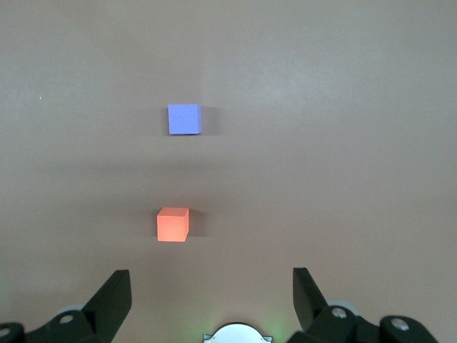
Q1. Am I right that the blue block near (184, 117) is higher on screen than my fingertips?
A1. Yes.

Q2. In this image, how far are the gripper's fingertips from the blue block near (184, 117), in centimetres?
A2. The blue block near (184, 117) lies roughly 44.3 centimetres from the fingertips.

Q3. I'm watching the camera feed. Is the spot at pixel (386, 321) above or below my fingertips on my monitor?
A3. In the photo, the spot at pixel (386, 321) is below the fingertips.

